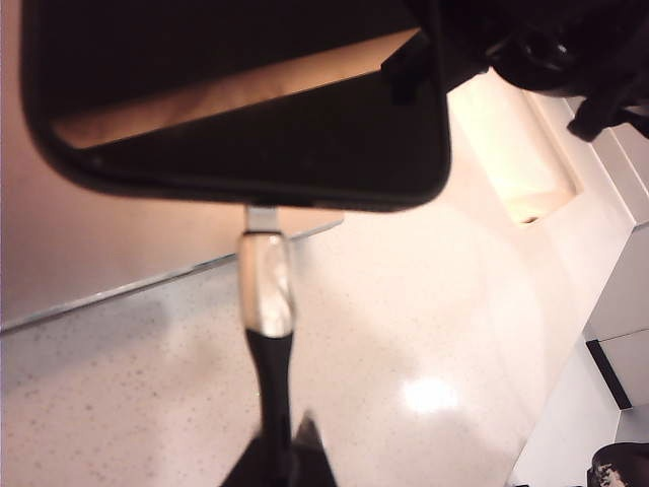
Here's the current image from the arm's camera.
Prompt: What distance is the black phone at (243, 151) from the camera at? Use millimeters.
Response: The black phone at (243, 151) sits about 77 millimeters away.

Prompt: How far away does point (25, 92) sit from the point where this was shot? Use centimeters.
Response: Somewhere near 6.6 centimeters.

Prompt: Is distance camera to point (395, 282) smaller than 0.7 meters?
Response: Yes

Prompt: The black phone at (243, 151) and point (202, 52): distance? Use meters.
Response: Around 0.018 meters.

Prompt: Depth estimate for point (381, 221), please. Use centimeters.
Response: 33.8 centimeters from the camera.

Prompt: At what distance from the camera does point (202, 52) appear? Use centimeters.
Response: Roughly 7.7 centimeters.

